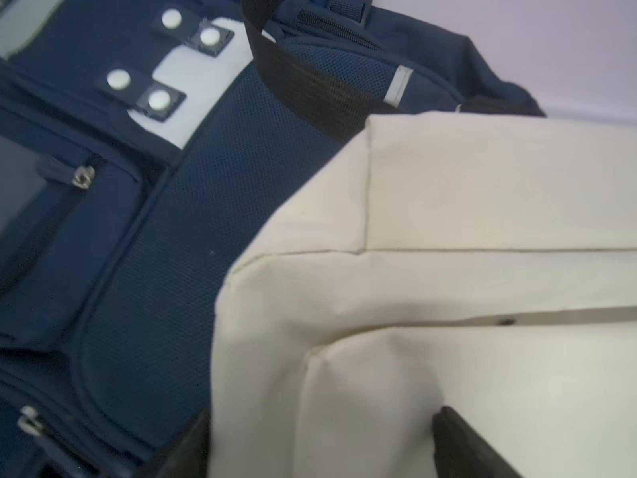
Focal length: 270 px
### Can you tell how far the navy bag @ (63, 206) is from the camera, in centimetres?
14.0 cm

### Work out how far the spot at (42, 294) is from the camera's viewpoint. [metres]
0.126 m

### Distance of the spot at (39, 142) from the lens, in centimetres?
15.1 cm

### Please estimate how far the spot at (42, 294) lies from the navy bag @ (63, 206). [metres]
0.042 m

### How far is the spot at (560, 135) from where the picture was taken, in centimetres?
10.9 cm

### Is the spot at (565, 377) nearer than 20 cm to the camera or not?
yes

